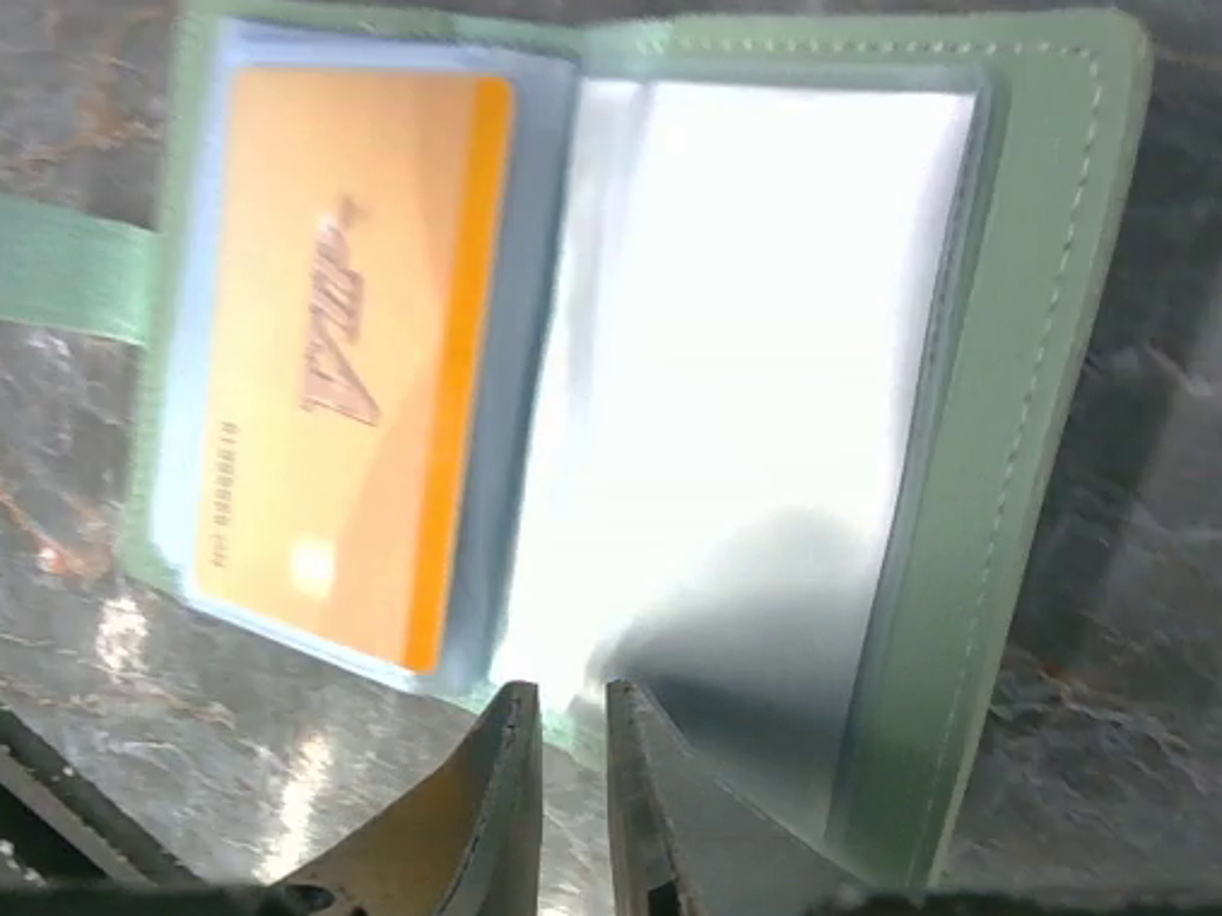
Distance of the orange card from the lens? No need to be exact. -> Approximately 0.15 metres.
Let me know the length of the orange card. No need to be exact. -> Approximately 0.09 metres.
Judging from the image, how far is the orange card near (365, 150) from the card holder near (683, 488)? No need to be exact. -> Approximately 0.07 metres.
